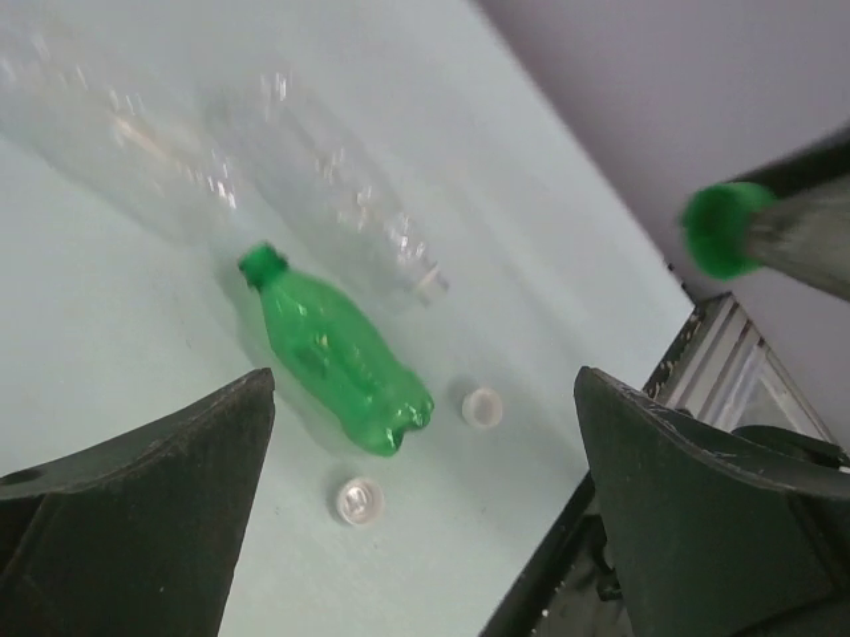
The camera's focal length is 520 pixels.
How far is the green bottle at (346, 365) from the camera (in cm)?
33.7
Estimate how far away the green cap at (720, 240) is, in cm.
16.1
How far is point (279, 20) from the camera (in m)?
0.447
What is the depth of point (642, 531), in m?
0.104
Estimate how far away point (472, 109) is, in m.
0.533
